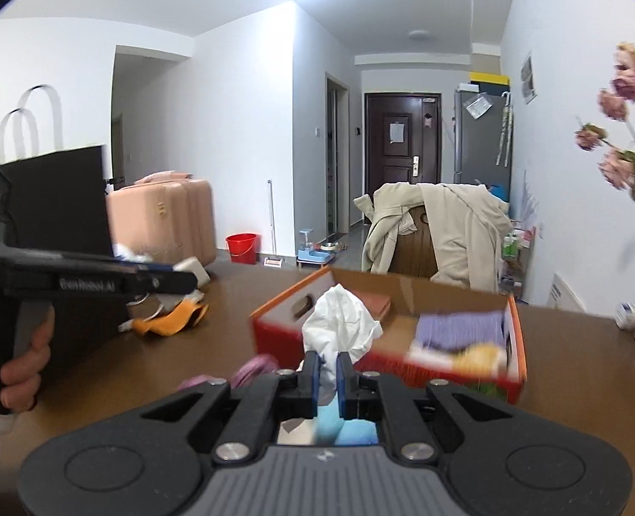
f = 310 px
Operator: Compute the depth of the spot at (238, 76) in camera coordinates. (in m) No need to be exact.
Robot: ~2.77 meters
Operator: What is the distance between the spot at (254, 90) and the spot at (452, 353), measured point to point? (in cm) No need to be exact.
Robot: ~307 centimeters
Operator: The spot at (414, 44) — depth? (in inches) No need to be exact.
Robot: ~129 inches
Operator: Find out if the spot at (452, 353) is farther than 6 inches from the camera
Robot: yes
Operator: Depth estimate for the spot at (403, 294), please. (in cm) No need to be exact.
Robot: ~51 centimeters
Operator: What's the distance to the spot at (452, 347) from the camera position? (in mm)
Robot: ~398 millimeters
